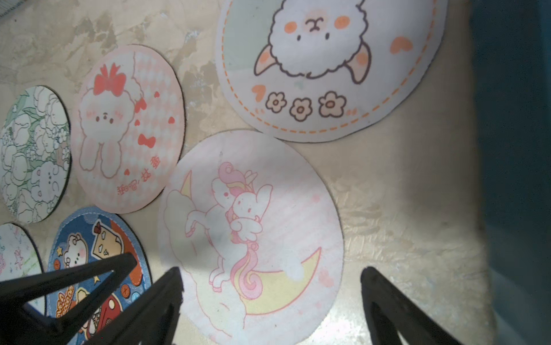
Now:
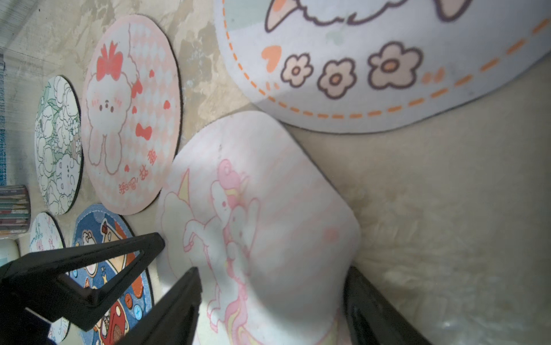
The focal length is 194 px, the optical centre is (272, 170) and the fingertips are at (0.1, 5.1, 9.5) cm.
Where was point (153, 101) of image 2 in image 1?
[158, 116]
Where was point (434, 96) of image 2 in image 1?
[353, 122]
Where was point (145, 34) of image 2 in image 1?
[151, 62]
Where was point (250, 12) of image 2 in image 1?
[243, 60]
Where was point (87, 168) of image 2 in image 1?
[76, 174]
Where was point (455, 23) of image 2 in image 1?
[360, 85]
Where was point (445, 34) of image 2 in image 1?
[356, 90]
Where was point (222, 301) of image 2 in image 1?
[227, 265]
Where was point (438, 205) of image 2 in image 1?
[357, 183]
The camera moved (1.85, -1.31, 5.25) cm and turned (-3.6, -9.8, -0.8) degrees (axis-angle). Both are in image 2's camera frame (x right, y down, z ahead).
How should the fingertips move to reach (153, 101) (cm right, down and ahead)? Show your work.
In image 1: (158, 116)
Lens distortion: small
Without the rotation = (158, 116) rotated by (3.6, 9.8, 0.8) degrees = (198, 106)
Parallax in x = 198 - 153 = 45 px
Pixels from centre = 198 - 272 = -74 px
Depth = (focal length * move right - pixels from centre * move ahead) / parallax = (194 * 1.85 - (-74) * 5.25) / 45 = (358.9 - (-388.5)) / 45 = 747.4 / 45 = 16.6 cm
Right of the camera: about -10.2 cm
Down from the camera: about -5.5 cm
From the fingertips = (right, down, depth) - fingertips = (-10.2, -5.5, 16.6) - (0.1, 5.1, 9.5) = (-10.3, -10.6, 7.1) cm
Between the fingers? no
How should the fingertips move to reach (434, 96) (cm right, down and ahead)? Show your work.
In image 1: (353, 122)
Lens distortion: small
Without the rotation = (353, 122) rotated by (3.6, 9.8, 0.8) degrees = (398, 105)
Parallax in x = 398 - 434 = -36 px
Pixels from centre = 398 - 272 = 126 px
Depth = (focal length * move right - pixels from centre * move ahead) / parallax = (194 * 1.85 - 126 * 5.25) / (-36) = (358.9 - 661.5) / (-36) = -302.6 / (-36) = 8.4 cm
Right of the camera: about 7.1 cm
Down from the camera: about -3.0 cm
From the fingertips = (right, down, depth) - fingertips = (7.1, -3.0, 8.4) - (0.1, 5.1, 9.5) = (7.0, -8.1, -1.1) cm
Between the fingers? no
